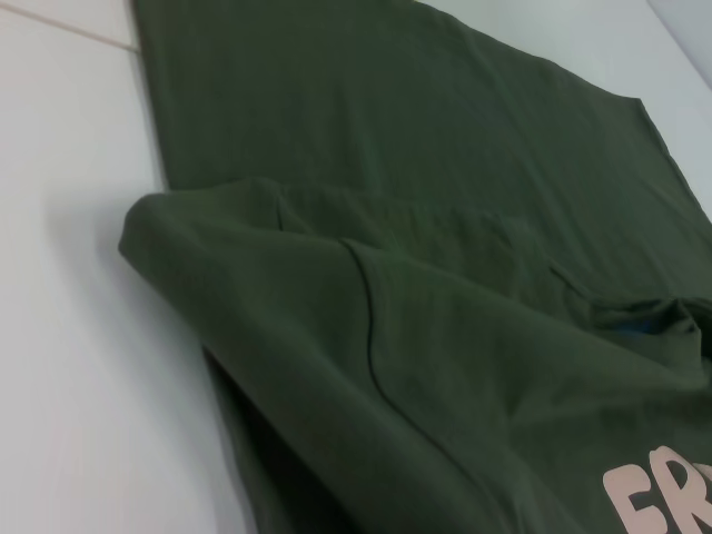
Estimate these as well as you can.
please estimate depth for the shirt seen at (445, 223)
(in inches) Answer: 13.3 in
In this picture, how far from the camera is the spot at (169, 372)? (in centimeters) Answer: 20.8 cm
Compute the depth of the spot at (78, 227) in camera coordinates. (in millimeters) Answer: 218 mm
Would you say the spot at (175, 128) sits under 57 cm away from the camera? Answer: yes
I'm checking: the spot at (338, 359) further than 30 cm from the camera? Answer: no
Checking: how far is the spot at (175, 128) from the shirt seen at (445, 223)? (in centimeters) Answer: 13.9 cm
